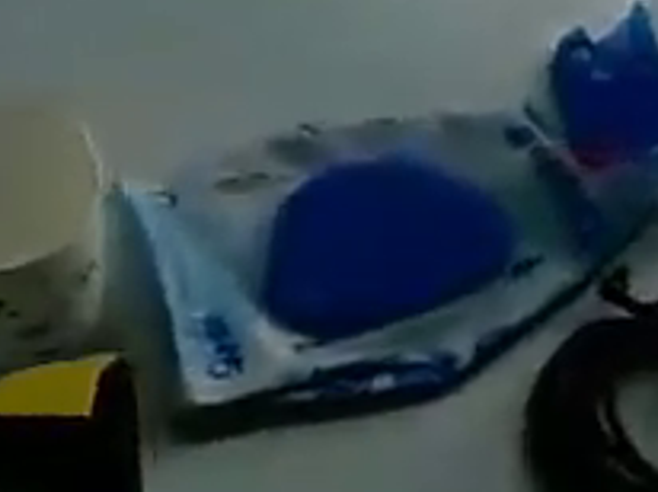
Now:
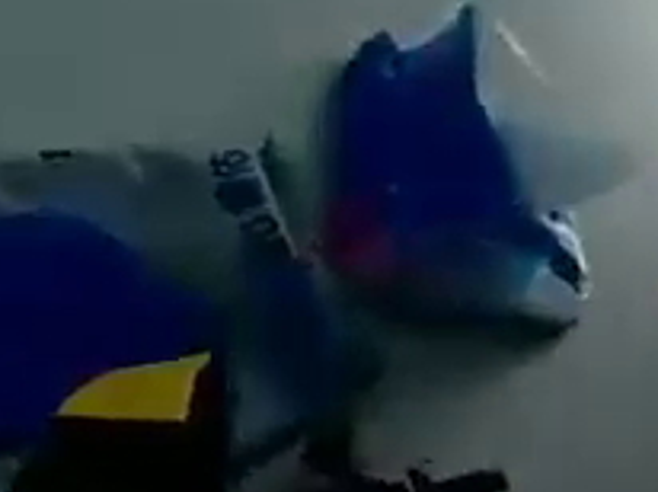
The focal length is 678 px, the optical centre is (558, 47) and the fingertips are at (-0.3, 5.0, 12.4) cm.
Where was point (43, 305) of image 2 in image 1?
[401, 218]
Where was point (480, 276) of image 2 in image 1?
out of view
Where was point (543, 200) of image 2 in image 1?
out of view
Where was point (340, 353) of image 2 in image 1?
[613, 227]
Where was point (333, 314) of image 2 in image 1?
[604, 205]
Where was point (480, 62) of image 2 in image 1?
out of view
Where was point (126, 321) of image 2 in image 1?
[466, 226]
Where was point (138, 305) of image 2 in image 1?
[473, 215]
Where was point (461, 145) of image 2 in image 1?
out of view
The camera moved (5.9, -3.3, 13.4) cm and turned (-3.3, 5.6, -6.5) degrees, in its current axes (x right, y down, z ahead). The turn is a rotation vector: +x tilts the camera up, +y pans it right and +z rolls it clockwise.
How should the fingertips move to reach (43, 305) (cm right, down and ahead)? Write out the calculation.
Same point in image 1: (401, 218)
Lens distortion: too large to triangulate
Depth ≈ 16.1 cm
Right of the camera ≈ -16.7 cm
Down from the camera ≈ 8.4 cm
Offset = (right, down, depth) - fingertips = (-16.7, 8.4, 16.1) - (-0.3, 5.0, 12.4) = (-16.4, 3.4, 3.7) cm
Between the fingers? no
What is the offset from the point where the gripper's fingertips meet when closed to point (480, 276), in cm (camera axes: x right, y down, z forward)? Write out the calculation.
Same point in image 1: out of view, so can't triangulate
Depth ≈ 25.1 cm
Right of the camera ≈ -3.0 cm
Down from the camera ≈ 8.8 cm
Offset = (right, down, depth) - fingertips = (-3.0, 8.8, 25.1) - (-0.3, 5.0, 12.4) = (-2.7, 3.8, 12.7) cm
Between the fingers? no
